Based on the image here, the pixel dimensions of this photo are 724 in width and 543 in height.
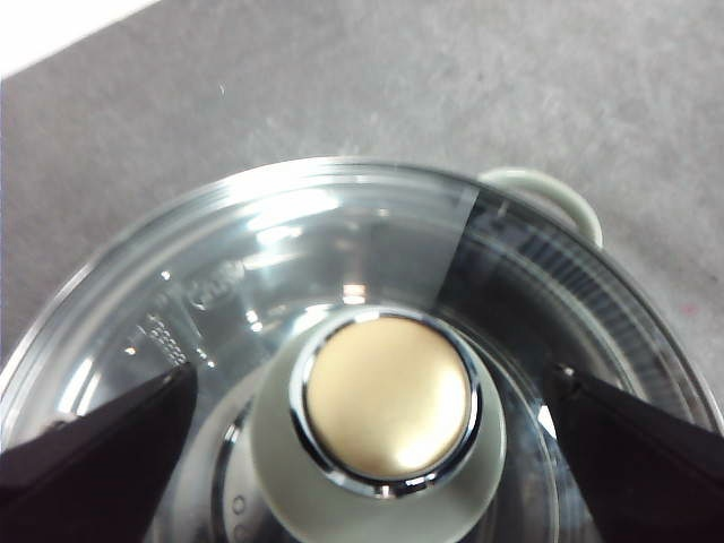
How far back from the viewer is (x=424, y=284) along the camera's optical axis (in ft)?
0.826

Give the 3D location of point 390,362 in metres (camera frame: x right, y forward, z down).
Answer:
(0.005, 0.130, 0.023)

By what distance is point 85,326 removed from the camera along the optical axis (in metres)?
0.183

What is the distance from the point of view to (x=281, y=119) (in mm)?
422

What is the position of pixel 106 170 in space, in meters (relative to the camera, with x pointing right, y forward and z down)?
(-0.198, 0.387, -0.077)

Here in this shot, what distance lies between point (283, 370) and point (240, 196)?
97mm

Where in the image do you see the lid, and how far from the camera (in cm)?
(341, 375), 12.8 cm

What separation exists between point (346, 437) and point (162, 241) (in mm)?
120

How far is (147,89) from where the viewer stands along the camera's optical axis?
0.430 meters

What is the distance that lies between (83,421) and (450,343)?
0.085 meters

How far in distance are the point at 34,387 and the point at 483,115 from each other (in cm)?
37.8

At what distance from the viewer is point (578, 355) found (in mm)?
218

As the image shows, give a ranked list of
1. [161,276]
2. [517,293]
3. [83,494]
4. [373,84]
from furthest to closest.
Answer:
[373,84], [517,293], [161,276], [83,494]

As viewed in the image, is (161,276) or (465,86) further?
(465,86)

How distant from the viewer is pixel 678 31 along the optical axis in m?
0.510

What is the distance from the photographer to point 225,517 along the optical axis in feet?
0.767

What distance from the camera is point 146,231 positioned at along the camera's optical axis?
0.667ft

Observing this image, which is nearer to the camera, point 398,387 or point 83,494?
point 83,494
